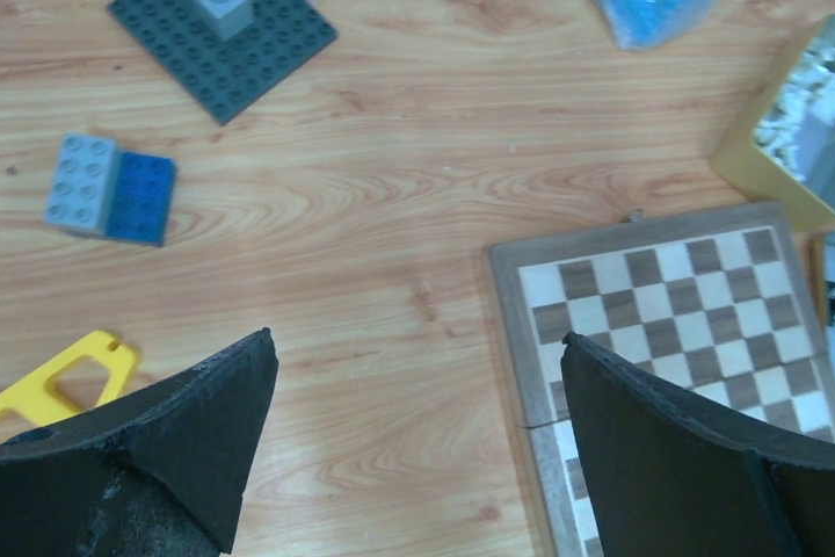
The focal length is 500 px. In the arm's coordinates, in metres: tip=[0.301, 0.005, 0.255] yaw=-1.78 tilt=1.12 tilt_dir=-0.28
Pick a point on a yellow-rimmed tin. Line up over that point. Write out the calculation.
Yellow-rimmed tin: pixel (757, 174)
Spot straight below the gripper: (368, 373)
Offset right in the image ≈ 0.344 m
Offset up in the image ≈ 0.185 m
Image right, in the arm's axes = (cos(yaw), sin(yaw)) = (cos(-1.78), sin(-1.78)) = (-0.208, -0.978)
Image up, in the arm's axes = (-sin(yaw), cos(yaw)) = (0.978, -0.208)
Move = offset right × image right + offset up × image up = 0.344 × (-0.208, -0.978) + 0.185 × (0.978, -0.208) = (0.109, -0.375) m
New position = tip + move = (0.301, 0.005) + (0.109, -0.375) = (0.410, -0.370) m
Distance to move = √(0.109² + (-0.375)²) = 0.391 m
Lined up before moving (within 0.02 m)? 0.391 ≥ 0.02, so no
